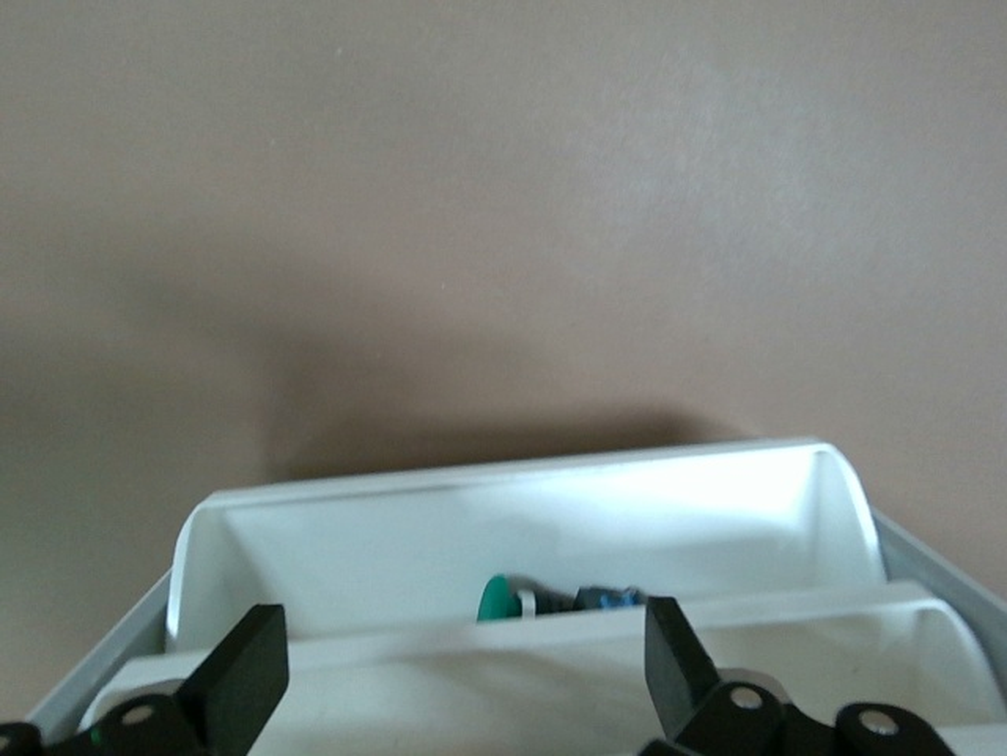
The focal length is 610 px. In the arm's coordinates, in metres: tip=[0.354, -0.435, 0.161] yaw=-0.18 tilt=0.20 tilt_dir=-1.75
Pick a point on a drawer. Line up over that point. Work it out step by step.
Drawer: pixel (520, 544)
Spot straight below the gripper: (481, 490)
Error right in the picture ~ 0.015 m
Error up in the picture ~ -0.024 m
Picture right, in the arm's axes = (cos(yaw), sin(yaw)) = (cos(-0.18), sin(-0.18)) = (0.984, -0.179)
Picture up, in the arm's axes = (-sin(yaw), cos(yaw)) = (0.179, 0.984)
Move = error right * picture right + error up * picture up = 0.015 * (0.984, -0.179) + (-0.024) * (0.179, 0.984) = (0.010, -0.026) m
Goal = tip + move = (0.354, -0.435) + (0.010, -0.026) = (0.364, -0.461) m
Distance to move = sqrt(0.010**2 + (-0.026)**2) = 0.028 m
Lined up to begin with (within 0.02 m)? 0.028 >= 0.02, so no
